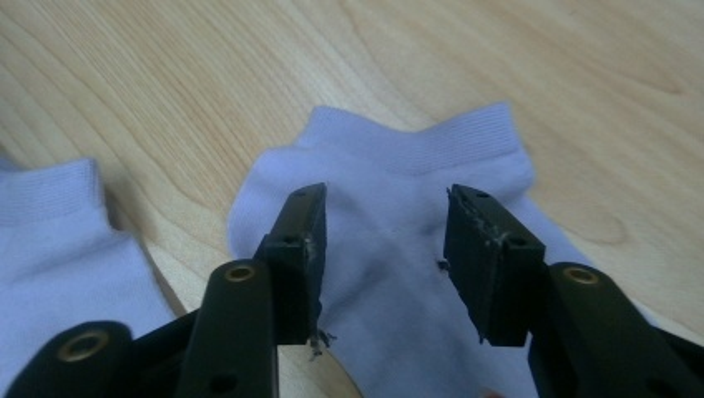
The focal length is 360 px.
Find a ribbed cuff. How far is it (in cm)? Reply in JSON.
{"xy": [475, 136], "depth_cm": 10.8}
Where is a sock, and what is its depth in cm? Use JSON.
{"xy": [77, 277], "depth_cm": 11.5}
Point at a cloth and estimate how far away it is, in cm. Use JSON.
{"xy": [407, 349], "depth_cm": 10.8}
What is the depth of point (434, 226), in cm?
10.4
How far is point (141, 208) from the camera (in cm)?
12.6
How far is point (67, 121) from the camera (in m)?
0.136
